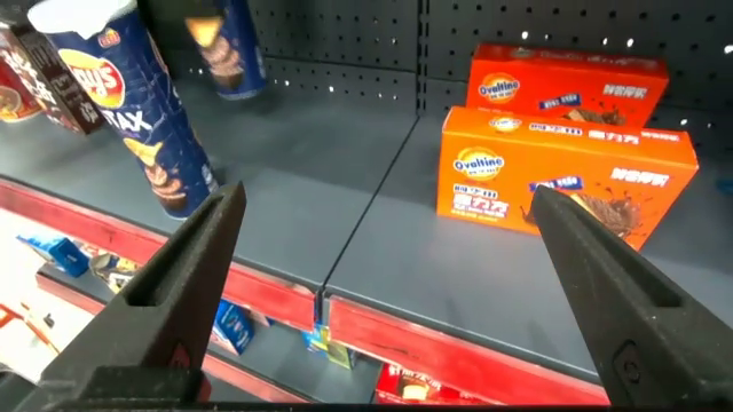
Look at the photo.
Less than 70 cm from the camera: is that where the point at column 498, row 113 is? yes
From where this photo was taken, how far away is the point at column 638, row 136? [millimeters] ~282 mm
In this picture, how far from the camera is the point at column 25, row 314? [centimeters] ~105.9 cm
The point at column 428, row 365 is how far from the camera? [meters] ~0.300 m
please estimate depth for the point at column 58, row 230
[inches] ~18.1 in
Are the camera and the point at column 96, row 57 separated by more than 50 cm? no
